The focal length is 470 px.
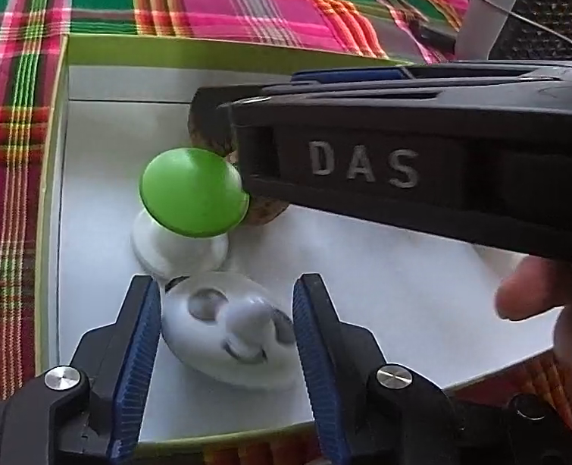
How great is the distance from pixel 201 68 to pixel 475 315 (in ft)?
0.508

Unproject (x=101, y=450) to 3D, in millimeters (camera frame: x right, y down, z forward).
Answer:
(-29, 37, 67)

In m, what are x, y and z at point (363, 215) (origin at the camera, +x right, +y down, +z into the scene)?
(0.012, -0.003, 0.074)

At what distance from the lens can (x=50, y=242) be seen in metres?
0.121

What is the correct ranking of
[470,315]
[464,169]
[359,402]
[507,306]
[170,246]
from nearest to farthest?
[464,169] < [359,402] < [507,306] < [170,246] < [470,315]

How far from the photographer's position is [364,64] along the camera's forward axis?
0.666 ft

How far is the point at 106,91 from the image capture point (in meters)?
0.178

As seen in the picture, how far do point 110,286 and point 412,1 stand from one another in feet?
1.139

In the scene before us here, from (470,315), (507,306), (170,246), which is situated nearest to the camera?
(507,306)

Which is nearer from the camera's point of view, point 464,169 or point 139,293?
point 464,169

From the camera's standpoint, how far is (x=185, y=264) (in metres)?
0.149

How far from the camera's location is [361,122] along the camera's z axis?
6.7 cm

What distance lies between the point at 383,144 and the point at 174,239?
9.5 cm

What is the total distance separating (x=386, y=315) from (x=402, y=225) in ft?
0.357

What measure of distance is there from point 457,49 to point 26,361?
1.005 feet

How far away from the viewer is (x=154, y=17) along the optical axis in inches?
9.00

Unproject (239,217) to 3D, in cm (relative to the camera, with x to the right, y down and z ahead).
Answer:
(-1.4, -0.4, 13.7)

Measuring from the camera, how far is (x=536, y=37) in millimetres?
257

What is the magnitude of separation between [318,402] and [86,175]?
4.73 inches

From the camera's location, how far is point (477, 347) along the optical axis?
0.176 m

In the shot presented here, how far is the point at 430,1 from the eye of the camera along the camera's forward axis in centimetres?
37.3

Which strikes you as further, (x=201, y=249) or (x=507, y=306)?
(x=201, y=249)

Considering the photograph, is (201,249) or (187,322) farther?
(201,249)
